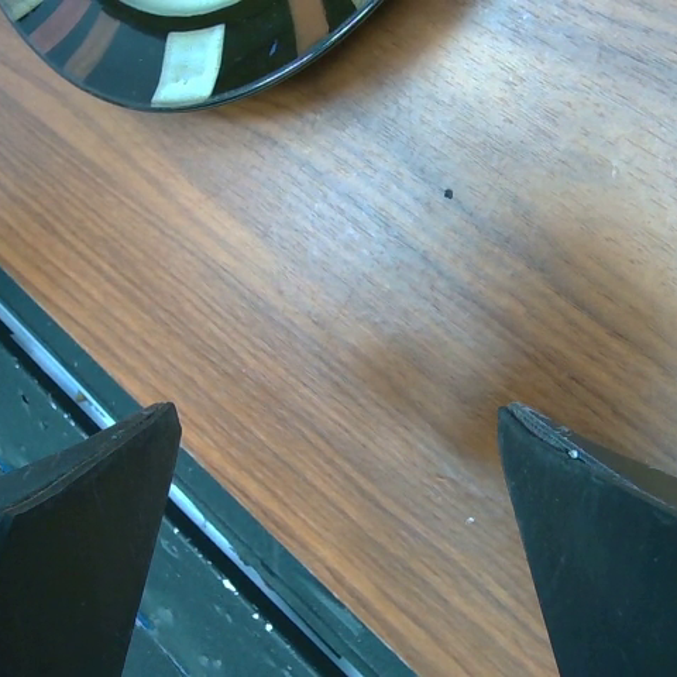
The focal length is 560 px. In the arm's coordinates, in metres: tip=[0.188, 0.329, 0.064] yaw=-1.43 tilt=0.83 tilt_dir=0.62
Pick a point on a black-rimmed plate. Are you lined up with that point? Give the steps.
Black-rimmed plate: pixel (181, 64)
Where the gripper would land, going straight down: (403, 376)
Offset right in the picture ~ -0.072 m
Offset up in the picture ~ 0.107 m
Picture right, in the arm's axes = (cos(yaw), sin(yaw)) = (cos(-1.43), sin(-1.43)) = (0.140, -0.990)
Picture up, in the arm's axes = (-sin(yaw), cos(yaw)) = (0.990, 0.140)
Move = offset right * picture right + offset up * picture up = -0.072 * (0.140, -0.990) + 0.107 * (0.990, 0.140) = (0.096, 0.086) m
Goal = tip + move = (0.188, 0.329) + (0.096, 0.086) = (0.284, 0.415) m
Distance to move = sqrt(0.096**2 + 0.086**2) = 0.129 m
Lined up (within 0.02 m)? 0.129 >= 0.02, so no
